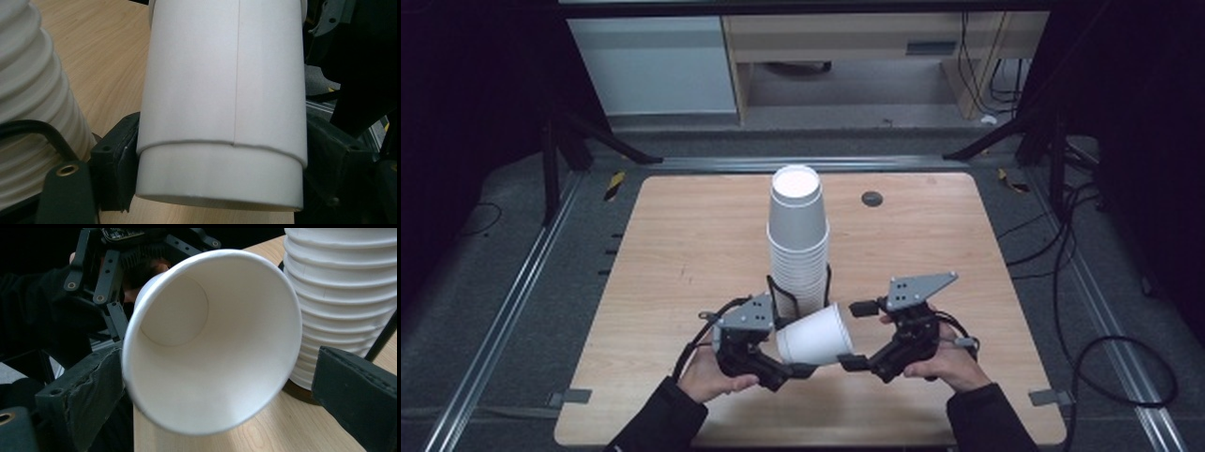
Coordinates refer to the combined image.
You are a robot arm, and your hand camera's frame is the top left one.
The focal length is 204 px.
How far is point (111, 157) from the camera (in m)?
0.066
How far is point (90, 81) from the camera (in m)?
0.290
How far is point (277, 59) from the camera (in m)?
0.069
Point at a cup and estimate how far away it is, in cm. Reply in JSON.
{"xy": [220, 93], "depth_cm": 6.4}
